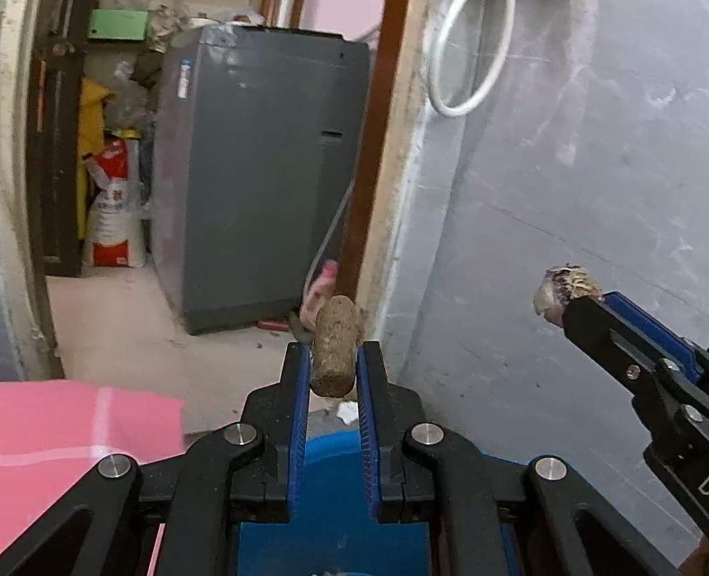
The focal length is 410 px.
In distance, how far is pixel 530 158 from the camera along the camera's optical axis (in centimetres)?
65.0

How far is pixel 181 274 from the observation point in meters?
1.024

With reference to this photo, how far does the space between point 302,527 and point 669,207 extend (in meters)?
0.618

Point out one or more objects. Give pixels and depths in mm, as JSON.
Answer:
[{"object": "blue bucket", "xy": [326, 554], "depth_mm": 424}, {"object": "grey tiled wall", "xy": [659, 168], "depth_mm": 449}, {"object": "grey washing machine", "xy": [258, 174], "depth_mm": 999}]

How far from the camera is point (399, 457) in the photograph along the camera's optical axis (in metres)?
0.073

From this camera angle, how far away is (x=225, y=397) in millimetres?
934

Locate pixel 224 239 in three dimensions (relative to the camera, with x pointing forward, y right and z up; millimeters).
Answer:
(1030, -341, 125)

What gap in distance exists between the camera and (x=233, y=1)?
1.484 meters

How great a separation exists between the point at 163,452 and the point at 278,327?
3.309ft

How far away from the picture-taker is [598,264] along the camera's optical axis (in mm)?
561

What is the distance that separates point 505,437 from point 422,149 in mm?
594

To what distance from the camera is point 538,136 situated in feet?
2.055

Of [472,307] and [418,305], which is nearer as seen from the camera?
[472,307]

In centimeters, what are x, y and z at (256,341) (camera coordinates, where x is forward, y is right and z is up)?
(116.4, -28.4, -16.0)

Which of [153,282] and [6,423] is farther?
[153,282]

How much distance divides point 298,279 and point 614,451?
95.7cm

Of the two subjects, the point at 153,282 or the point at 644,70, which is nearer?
the point at 644,70

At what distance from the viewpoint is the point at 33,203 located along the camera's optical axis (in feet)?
1.731
